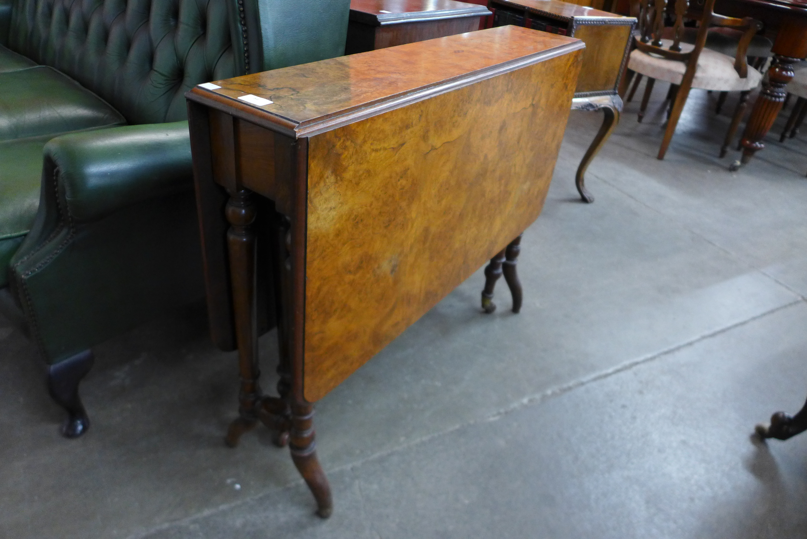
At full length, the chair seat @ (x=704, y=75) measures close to 49 cm.
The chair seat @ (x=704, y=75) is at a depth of 257 cm.
